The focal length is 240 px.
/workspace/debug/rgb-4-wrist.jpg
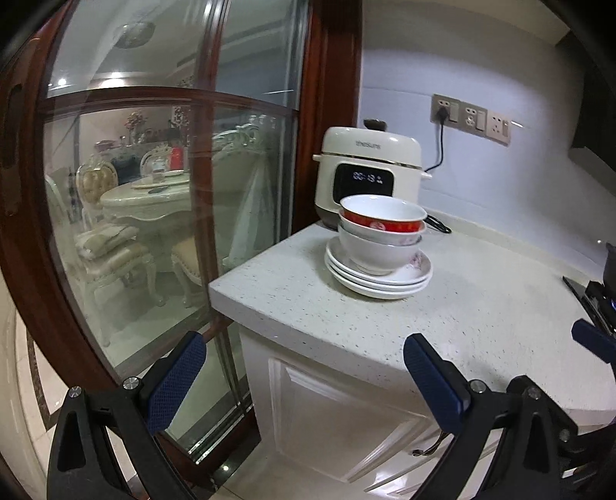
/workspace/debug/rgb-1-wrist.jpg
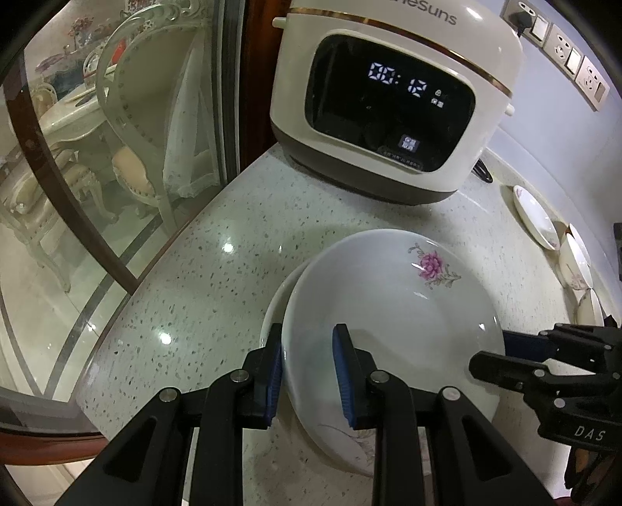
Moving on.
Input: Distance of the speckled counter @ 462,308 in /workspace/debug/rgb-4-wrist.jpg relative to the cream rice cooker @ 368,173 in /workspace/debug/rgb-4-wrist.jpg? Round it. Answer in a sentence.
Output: The cream rice cooker @ 368,173 in /workspace/debug/rgb-4-wrist.jpg and the speckled counter @ 462,308 in /workspace/debug/rgb-4-wrist.jpg are 24 centimeters apart.
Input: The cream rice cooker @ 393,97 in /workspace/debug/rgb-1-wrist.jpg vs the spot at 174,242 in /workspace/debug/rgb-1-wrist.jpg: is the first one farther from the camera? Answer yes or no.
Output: No.
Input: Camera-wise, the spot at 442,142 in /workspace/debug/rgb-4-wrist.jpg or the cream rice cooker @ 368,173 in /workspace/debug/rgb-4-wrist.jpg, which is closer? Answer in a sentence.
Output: Measured from the camera, the closer of the spot at 442,142 in /workspace/debug/rgb-4-wrist.jpg and the cream rice cooker @ 368,173 in /workspace/debug/rgb-4-wrist.jpg is the cream rice cooker @ 368,173 in /workspace/debug/rgb-4-wrist.jpg.
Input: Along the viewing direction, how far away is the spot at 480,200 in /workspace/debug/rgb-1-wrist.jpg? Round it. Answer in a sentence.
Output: Looking through the camera, the spot at 480,200 in /workspace/debug/rgb-1-wrist.jpg is about 26 centimeters away.
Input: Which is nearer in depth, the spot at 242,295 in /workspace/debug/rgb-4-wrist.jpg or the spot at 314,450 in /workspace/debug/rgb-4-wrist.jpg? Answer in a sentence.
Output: Of the spot at 242,295 in /workspace/debug/rgb-4-wrist.jpg and the spot at 314,450 in /workspace/debug/rgb-4-wrist.jpg, the camera is closer to the spot at 242,295 in /workspace/debug/rgb-4-wrist.jpg.
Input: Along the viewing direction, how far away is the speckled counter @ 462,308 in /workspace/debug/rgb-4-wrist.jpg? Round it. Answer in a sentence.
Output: Seen from the camera, the speckled counter @ 462,308 in /workspace/debug/rgb-4-wrist.jpg lies at a depth of 24 centimeters.
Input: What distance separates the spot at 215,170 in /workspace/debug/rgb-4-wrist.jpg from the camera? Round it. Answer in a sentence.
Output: The depth of the spot at 215,170 in /workspace/debug/rgb-4-wrist.jpg is 35 centimeters.
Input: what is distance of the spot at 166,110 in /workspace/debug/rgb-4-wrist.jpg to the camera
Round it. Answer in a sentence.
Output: Judging by eye, the spot at 166,110 in /workspace/debug/rgb-4-wrist.jpg is 22 centimeters from the camera.
